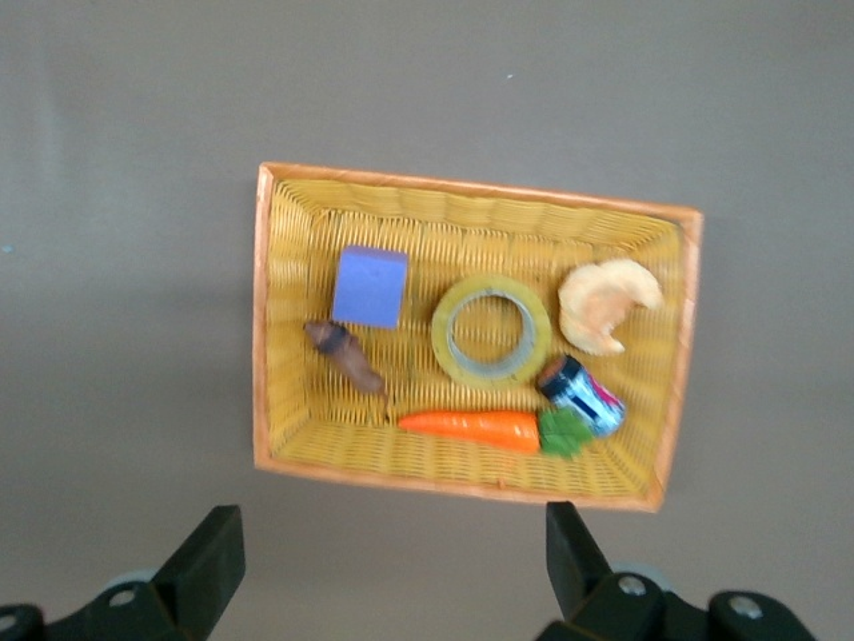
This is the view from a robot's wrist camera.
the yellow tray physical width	39.8 cm.
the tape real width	11.7 cm.
